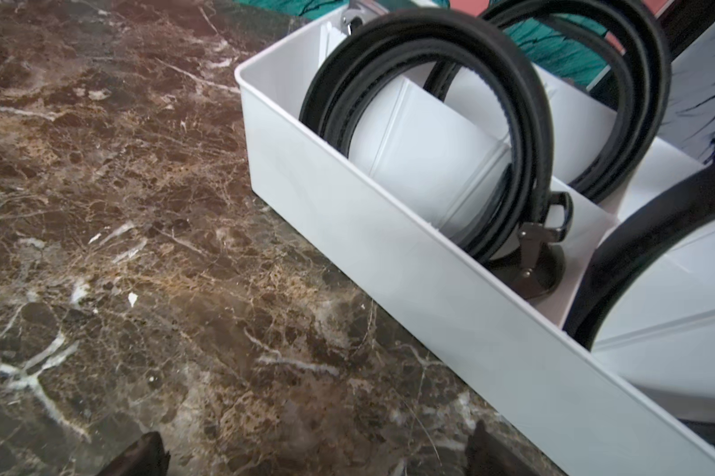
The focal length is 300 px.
Describe the move, relative to the hand, that would put the fingertips at the belt at (643, 67). Answer in mm. Answer: 170 mm to the right, 108 mm up, 123 mm forward
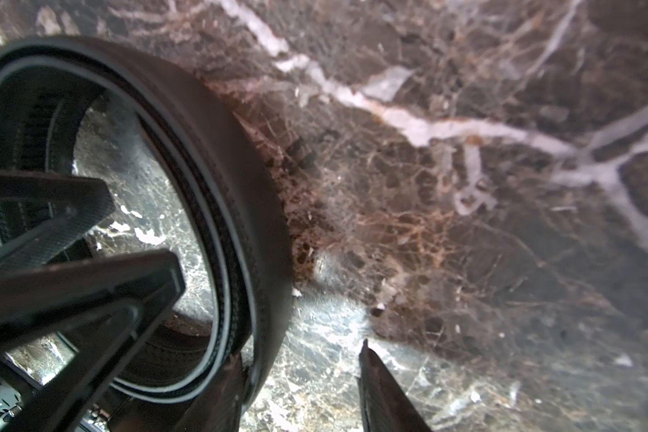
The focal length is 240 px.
Describe the move, relative to the hand, that would put the fingertips at the coiled black belt at (44, 78). Answer in mm. Answer: 98 mm to the left, 92 mm up, 42 mm forward
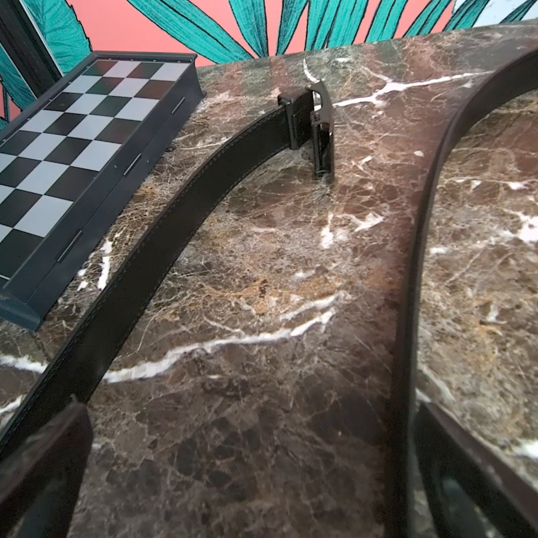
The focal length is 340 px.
Describe the move, relative to the hand, that would put the fingertips at the strap at (282, 130). Answer in mm. Answer: 24 mm to the right, 38 mm up, 197 mm forward
